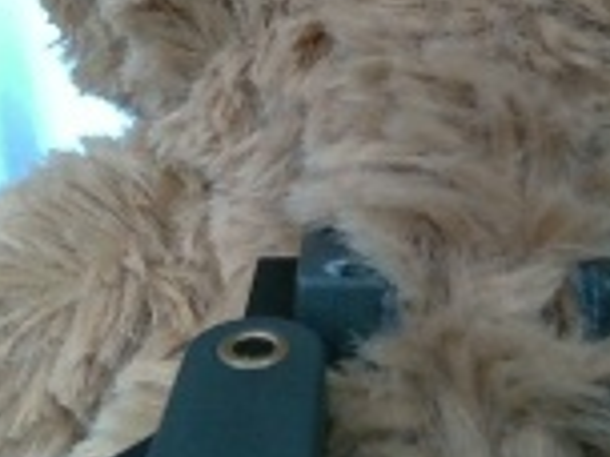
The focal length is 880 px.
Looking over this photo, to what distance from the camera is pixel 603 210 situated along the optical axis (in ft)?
0.29

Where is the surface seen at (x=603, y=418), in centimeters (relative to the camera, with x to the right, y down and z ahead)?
(2.6, 1.7, 7.7)

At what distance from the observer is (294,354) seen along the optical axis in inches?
2.96

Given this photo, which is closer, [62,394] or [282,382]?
[282,382]

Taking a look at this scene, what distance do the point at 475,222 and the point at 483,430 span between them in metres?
0.02

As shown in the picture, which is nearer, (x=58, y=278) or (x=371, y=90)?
(x=371, y=90)

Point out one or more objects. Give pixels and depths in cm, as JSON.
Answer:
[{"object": "teddy bear", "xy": [423, 66], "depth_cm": 8.8}]

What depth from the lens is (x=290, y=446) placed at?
65mm

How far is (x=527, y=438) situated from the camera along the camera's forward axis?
0.252ft

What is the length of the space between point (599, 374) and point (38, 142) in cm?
40.2

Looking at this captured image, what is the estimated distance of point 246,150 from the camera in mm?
107

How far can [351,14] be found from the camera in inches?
3.57

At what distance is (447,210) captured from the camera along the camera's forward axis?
8.6 centimetres

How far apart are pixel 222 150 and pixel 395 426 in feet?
0.15

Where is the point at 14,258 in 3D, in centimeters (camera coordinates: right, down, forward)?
(-3.6, 0.4, 11.4)

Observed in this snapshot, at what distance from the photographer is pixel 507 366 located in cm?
7.9
